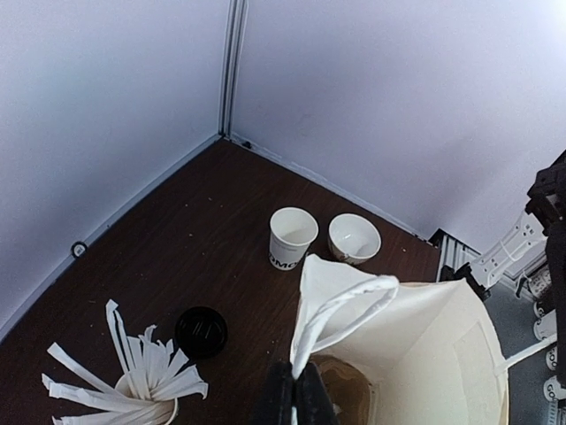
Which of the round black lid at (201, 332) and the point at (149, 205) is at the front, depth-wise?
The round black lid at (201, 332).
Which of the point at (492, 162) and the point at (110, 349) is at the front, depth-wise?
The point at (110, 349).
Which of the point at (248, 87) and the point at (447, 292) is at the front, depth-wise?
The point at (447, 292).
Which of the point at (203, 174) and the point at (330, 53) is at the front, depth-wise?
The point at (330, 53).
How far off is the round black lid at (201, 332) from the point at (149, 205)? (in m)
0.332 metres.
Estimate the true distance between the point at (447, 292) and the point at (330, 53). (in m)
0.608 metres.
